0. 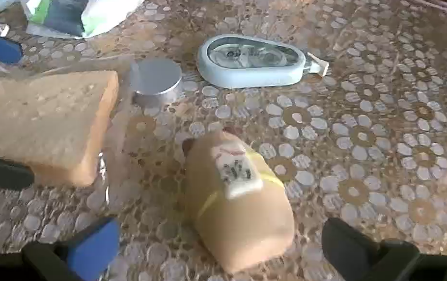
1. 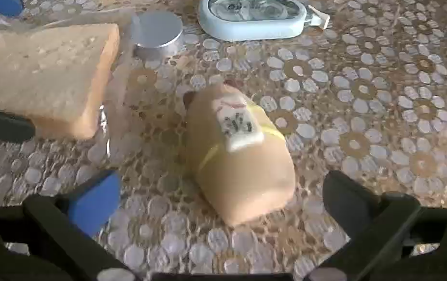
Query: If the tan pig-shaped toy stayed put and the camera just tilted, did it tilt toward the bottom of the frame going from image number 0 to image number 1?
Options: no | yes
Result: yes
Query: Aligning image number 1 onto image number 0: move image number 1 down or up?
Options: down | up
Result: down
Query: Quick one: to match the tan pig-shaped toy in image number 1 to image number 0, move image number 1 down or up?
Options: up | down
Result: down
